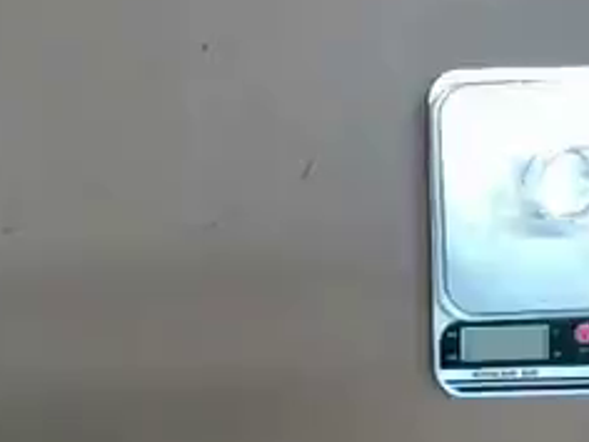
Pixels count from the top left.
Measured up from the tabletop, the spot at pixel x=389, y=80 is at zero centimetres.
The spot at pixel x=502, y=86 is three centimetres above the tabletop.
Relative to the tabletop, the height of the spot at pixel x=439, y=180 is three centimetres.
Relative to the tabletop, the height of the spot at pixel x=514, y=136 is three centimetres.
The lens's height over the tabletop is sixty-one centimetres.
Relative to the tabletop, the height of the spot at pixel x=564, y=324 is two centimetres.
